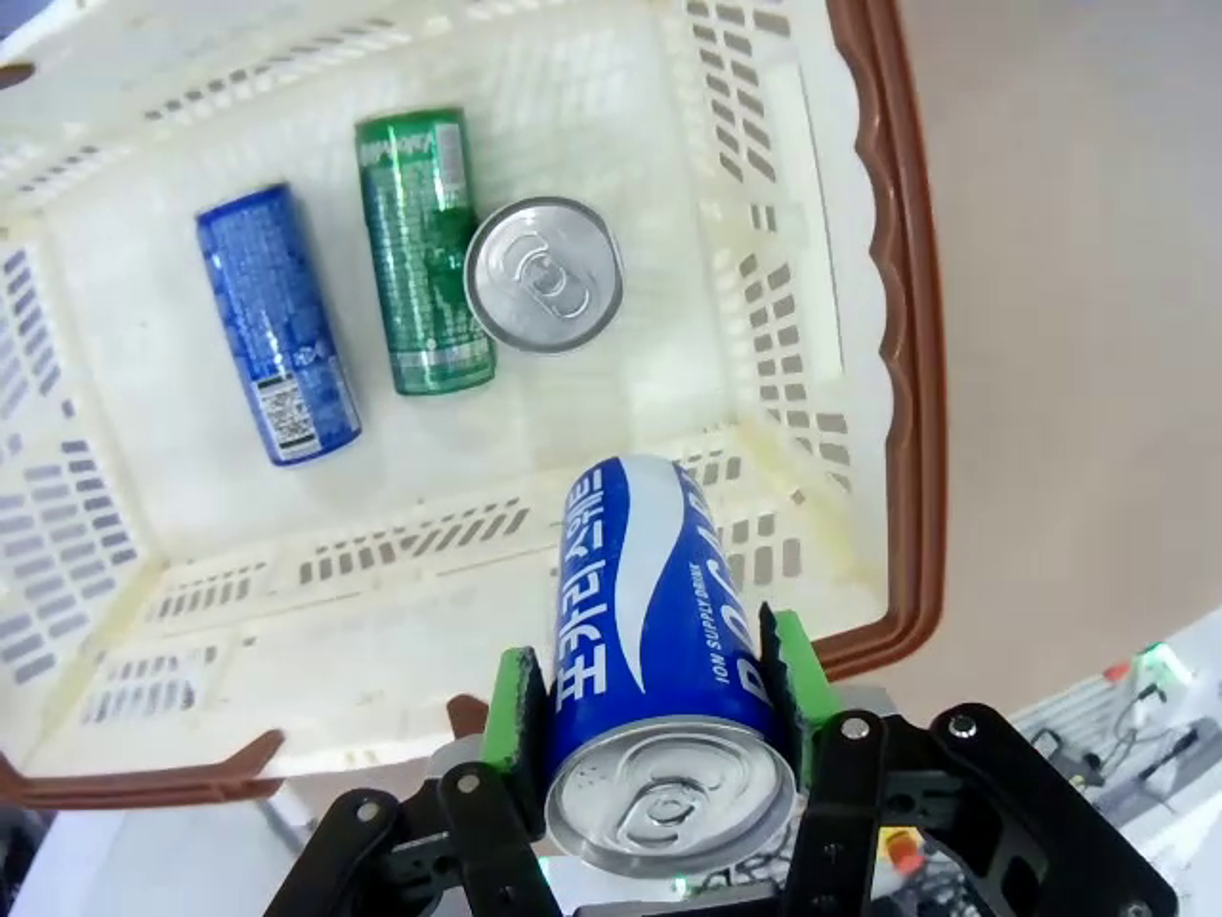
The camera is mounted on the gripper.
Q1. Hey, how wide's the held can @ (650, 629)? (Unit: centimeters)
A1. 4.1 centimeters

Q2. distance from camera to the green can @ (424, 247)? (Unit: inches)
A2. 10.9 inches

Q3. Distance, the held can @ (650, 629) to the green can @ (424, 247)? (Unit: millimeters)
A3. 218 millimeters

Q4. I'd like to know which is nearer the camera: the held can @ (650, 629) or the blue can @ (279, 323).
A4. the held can

